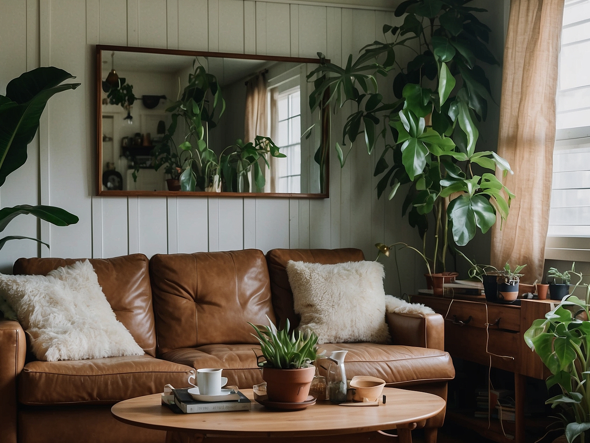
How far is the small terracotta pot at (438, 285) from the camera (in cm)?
386.1
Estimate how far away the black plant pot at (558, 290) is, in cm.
318.4
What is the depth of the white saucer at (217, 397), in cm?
224.8
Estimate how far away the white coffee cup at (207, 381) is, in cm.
225.4
